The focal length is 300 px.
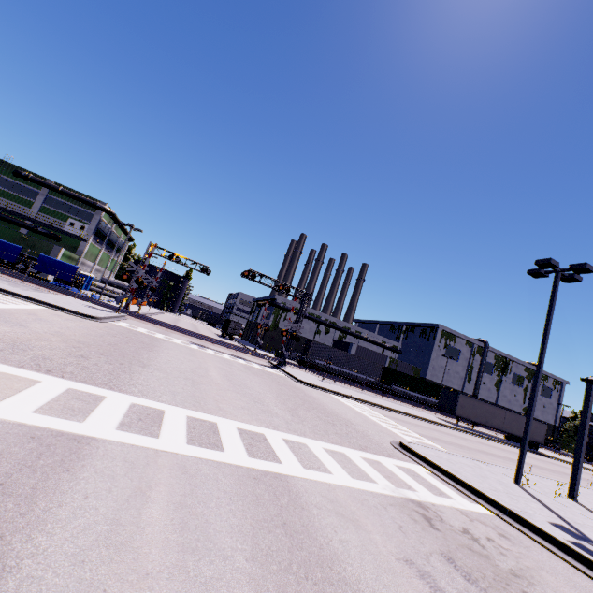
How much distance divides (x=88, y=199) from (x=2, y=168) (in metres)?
12.6

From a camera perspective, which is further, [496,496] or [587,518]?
[587,518]

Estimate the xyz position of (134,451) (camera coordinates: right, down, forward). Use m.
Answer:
(-2.87, 2.76, 5.30)

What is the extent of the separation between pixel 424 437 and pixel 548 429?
7451 centimetres

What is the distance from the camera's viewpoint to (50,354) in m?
9.23

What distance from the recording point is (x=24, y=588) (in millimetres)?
2522

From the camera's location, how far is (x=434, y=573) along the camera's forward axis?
471 cm

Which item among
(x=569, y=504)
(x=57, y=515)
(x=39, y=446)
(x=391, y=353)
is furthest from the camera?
(x=391, y=353)

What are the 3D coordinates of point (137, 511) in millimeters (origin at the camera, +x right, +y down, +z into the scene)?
(-2051, 2794, 3872)

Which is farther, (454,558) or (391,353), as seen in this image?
(391,353)

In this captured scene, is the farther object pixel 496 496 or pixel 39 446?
pixel 496 496

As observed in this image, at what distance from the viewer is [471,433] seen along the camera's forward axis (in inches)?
1235

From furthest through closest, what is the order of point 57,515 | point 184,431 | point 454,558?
point 184,431
point 454,558
point 57,515

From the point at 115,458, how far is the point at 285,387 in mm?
15061

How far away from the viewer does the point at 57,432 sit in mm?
5060

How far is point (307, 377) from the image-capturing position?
29.4 m

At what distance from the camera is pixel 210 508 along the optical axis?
4438 millimetres

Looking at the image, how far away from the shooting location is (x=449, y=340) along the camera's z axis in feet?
196

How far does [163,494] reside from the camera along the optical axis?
438 cm

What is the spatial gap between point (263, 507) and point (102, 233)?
2477 inches

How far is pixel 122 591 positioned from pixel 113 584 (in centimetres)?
12

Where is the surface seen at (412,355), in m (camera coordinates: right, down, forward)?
(24.34, 12.74, 62.87)

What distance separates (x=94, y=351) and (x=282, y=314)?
47.3 m
